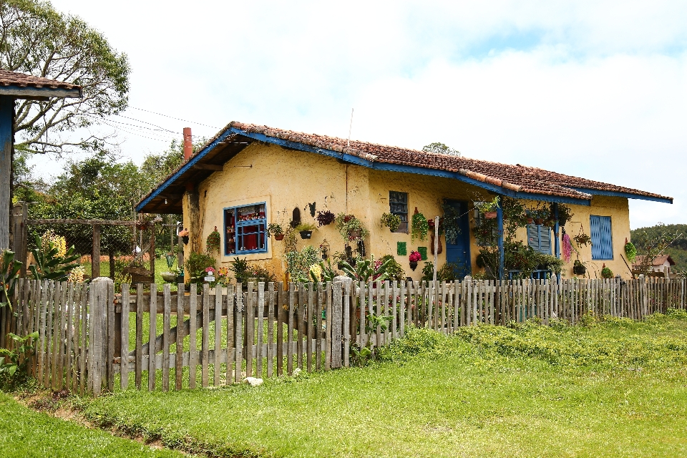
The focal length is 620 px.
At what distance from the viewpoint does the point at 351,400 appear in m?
5.85

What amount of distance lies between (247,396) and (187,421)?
3.36 ft

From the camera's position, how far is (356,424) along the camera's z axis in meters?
5.04

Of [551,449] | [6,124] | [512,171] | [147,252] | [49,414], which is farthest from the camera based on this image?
[147,252]

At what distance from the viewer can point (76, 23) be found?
24.1 metres

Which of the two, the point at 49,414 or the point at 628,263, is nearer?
the point at 49,414

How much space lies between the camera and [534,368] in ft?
24.0

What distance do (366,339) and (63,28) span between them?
70.8 feet

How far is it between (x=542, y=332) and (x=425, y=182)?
4819mm

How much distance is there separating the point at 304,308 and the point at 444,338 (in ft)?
7.46

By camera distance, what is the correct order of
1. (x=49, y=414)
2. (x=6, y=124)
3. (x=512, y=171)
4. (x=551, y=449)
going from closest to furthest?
(x=551, y=449) < (x=49, y=414) < (x=6, y=124) < (x=512, y=171)

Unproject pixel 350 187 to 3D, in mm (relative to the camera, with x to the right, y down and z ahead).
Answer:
(138, -836, 12508)

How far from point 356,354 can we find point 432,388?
1.59m

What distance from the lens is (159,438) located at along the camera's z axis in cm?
489

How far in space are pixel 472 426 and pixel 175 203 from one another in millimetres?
13566

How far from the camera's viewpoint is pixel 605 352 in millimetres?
8102

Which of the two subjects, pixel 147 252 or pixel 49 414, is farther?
pixel 147 252

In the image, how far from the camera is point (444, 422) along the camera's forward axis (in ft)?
17.0

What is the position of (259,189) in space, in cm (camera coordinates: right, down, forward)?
(-194, -92, 1419)

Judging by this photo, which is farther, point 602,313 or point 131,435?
point 602,313

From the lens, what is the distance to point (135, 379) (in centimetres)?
598

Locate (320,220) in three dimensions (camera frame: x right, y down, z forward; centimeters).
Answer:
(-47, -17, 1271)

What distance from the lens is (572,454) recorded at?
4.34 metres
